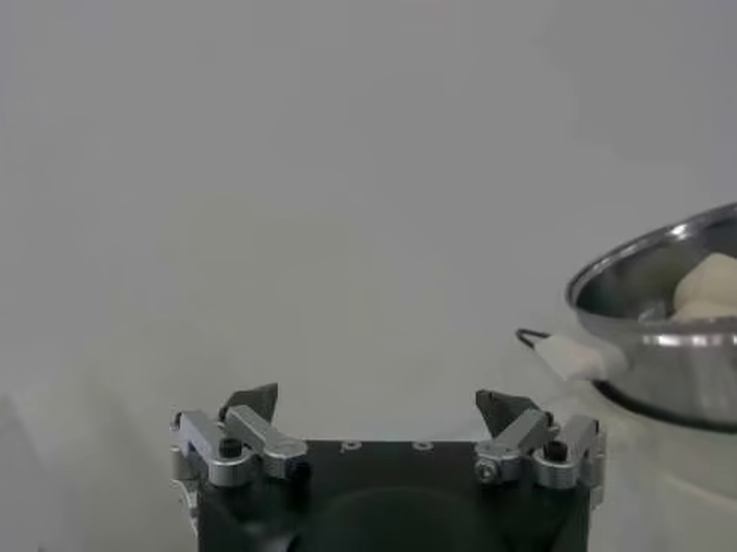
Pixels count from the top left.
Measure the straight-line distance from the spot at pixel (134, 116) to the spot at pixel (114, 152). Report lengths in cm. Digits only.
5.6
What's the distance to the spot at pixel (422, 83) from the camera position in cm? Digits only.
65.7
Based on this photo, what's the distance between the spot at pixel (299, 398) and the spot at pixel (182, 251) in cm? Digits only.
26.6
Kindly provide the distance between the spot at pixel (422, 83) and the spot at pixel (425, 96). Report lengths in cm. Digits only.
1.8
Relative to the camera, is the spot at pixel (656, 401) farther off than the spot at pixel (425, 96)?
Nope
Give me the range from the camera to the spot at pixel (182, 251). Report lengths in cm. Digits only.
68.5
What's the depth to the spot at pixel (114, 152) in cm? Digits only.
67.1
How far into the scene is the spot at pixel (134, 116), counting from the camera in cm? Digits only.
66.7
